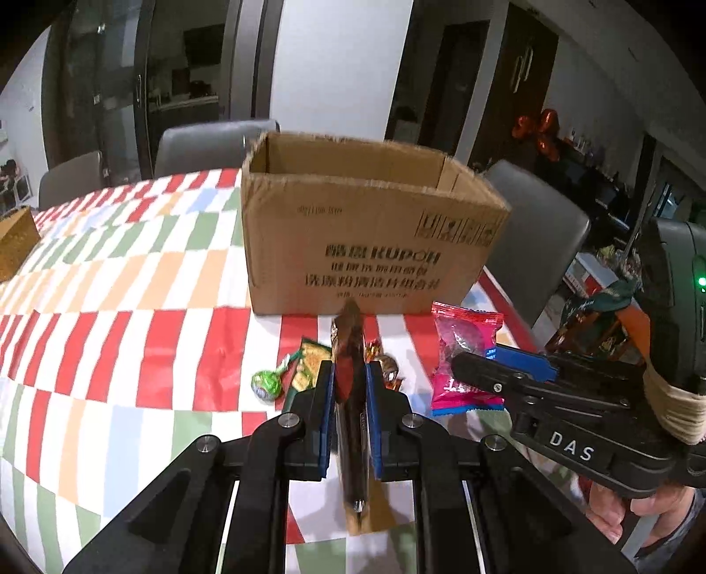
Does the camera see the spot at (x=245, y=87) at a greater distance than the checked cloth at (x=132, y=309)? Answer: Yep.
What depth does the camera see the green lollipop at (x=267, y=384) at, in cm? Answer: 19.7 cm.
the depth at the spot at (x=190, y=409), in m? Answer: 0.186 m.
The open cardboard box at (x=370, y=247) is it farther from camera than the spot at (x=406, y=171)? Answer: Nope.
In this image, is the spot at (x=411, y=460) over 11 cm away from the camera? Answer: Nope.
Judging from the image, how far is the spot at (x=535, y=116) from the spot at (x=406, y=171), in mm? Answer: 2666 mm.
